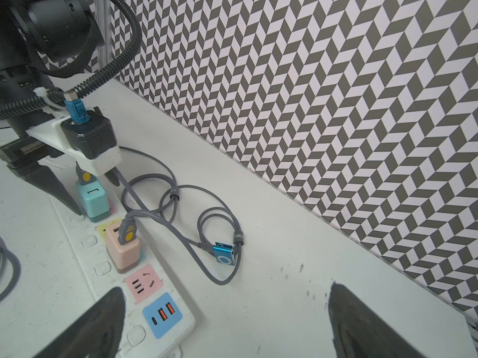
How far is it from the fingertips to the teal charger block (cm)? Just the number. 24.9
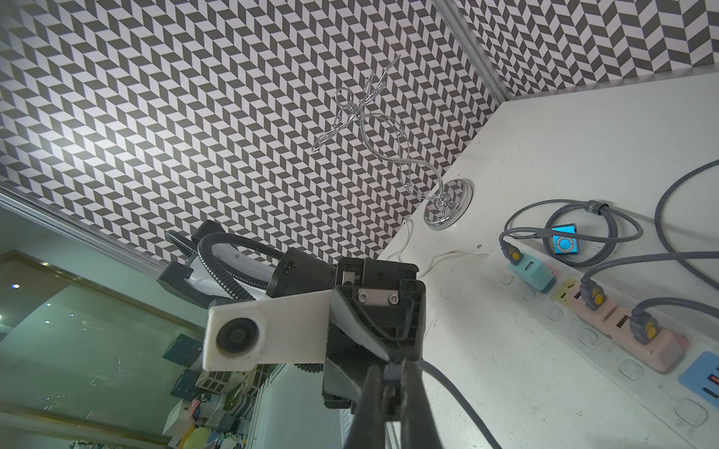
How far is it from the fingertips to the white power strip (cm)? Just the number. 30.0
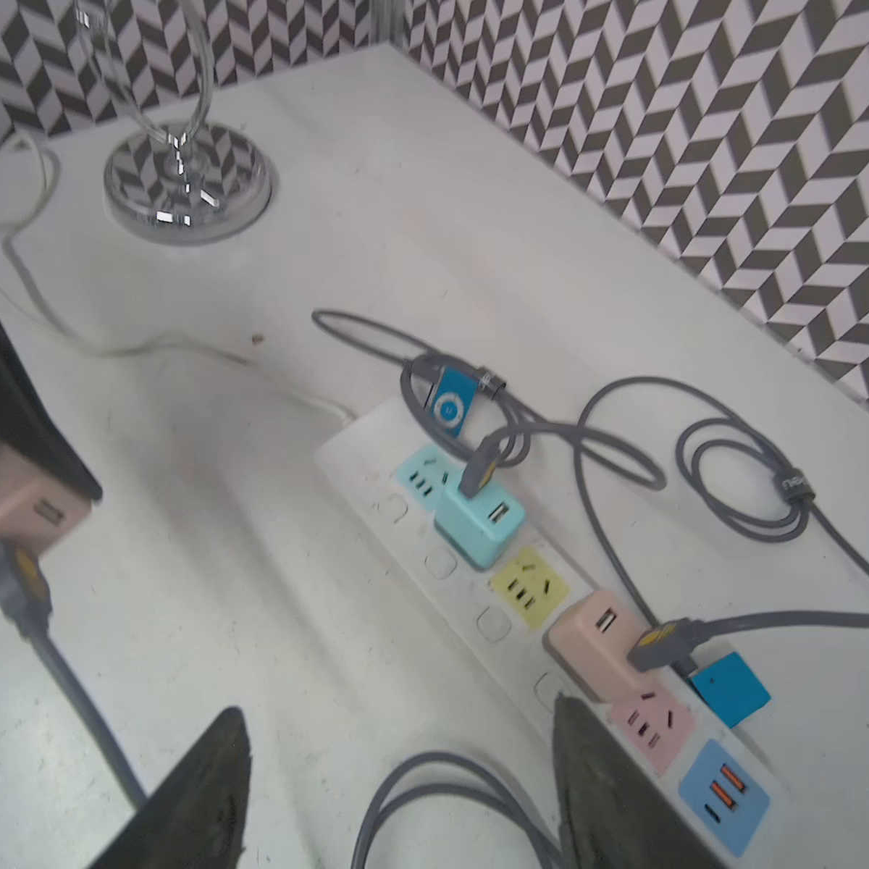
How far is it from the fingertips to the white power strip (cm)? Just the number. 24.7
